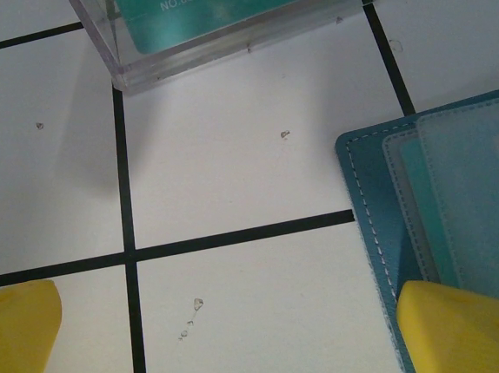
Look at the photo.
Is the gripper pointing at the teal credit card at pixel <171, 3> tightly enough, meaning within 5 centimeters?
No.
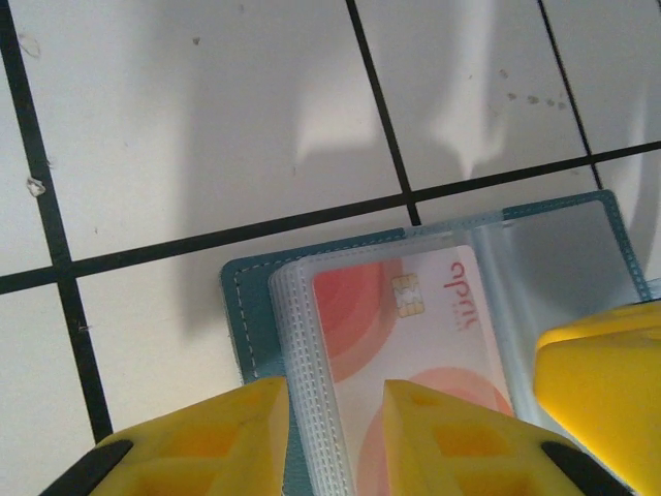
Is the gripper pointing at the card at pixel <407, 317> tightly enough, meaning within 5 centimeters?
Yes.
